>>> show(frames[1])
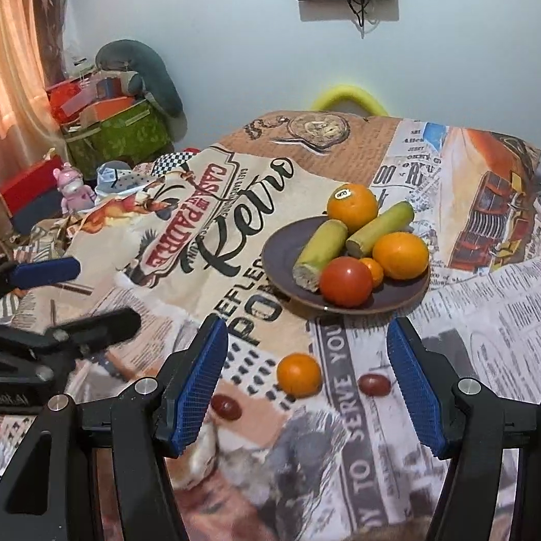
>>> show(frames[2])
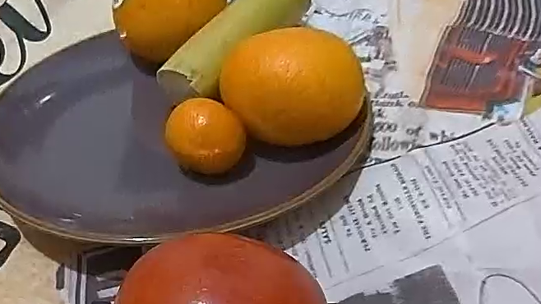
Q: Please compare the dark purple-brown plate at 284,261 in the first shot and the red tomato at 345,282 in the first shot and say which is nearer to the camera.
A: Measured from the camera, the closer of the dark purple-brown plate at 284,261 in the first shot and the red tomato at 345,282 in the first shot is the red tomato.
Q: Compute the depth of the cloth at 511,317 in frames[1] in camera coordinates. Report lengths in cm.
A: The distance from the camera to the cloth at 511,317 in frames[1] is 28.5 centimeters.
